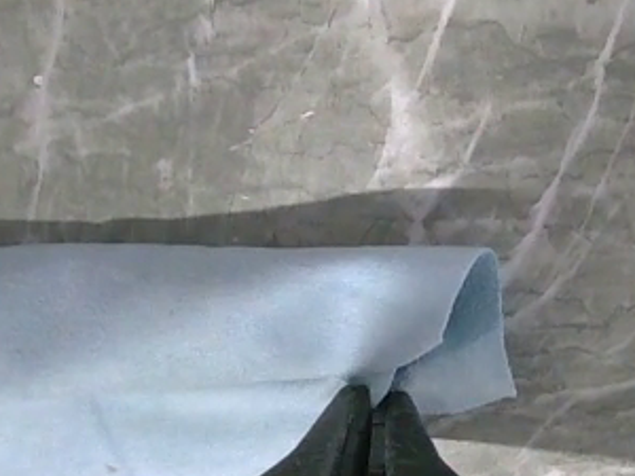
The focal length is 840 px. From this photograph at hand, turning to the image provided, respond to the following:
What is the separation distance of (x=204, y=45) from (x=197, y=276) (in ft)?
0.125

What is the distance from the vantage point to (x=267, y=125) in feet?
0.453

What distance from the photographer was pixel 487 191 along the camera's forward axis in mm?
128

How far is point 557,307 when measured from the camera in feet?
0.428

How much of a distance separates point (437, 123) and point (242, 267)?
1.64 inches

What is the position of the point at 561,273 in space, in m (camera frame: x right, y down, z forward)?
(0.038, 0.006, 0.128)

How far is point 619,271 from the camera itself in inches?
4.89

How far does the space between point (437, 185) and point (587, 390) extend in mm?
43

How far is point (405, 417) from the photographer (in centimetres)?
12.5

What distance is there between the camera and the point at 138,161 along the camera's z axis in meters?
0.150

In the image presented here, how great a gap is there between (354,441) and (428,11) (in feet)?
0.204

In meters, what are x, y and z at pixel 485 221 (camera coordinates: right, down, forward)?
(0.027, -0.003, 0.130)

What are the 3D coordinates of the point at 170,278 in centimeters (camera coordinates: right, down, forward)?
(-2.5, 0.7, 14.8)

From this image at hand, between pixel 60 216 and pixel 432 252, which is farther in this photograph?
pixel 60 216

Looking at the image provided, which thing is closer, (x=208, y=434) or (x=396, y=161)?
(x=396, y=161)

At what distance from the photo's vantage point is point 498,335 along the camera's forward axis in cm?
13.4

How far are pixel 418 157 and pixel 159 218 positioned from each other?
50mm

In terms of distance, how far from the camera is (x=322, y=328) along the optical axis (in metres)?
0.138

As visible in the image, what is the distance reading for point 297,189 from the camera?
0.140 m

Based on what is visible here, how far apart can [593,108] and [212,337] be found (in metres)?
0.073
